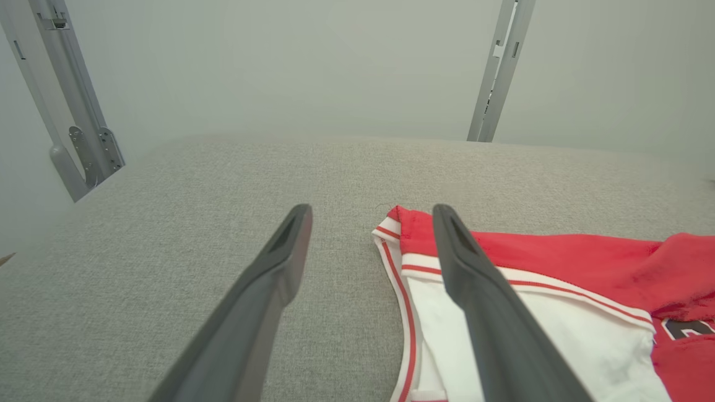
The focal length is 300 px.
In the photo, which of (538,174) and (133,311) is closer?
(133,311)

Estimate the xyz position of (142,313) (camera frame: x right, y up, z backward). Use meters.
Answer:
(-0.148, -0.078, -0.206)

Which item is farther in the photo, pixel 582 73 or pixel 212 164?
pixel 582 73

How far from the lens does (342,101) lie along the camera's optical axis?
0.77 metres

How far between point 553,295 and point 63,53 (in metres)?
1.02

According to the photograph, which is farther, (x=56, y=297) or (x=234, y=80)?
(x=234, y=80)

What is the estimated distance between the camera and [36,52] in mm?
616

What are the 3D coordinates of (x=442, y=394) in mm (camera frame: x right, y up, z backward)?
(44, -102, -156)

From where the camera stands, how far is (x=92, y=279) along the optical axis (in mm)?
227

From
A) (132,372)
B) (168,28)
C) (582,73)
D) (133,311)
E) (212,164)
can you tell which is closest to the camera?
(132,372)

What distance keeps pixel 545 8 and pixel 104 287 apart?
90.9 cm

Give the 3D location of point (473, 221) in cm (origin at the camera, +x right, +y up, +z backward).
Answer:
(11.6, -2.1, -29.8)

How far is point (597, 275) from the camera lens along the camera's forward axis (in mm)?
206

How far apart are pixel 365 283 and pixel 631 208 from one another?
0.33 metres

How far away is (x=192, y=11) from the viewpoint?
0.64 m

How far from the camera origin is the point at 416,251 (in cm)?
21.5

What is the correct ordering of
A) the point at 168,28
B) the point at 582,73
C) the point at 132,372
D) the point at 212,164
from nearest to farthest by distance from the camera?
the point at 132,372
the point at 212,164
the point at 168,28
the point at 582,73

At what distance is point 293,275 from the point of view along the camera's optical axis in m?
0.08

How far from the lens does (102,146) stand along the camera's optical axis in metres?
0.80

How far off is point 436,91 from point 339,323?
694 mm

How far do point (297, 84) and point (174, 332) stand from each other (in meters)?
0.66

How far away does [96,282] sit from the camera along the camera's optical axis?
224 millimetres

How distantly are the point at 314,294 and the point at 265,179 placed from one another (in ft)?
0.57
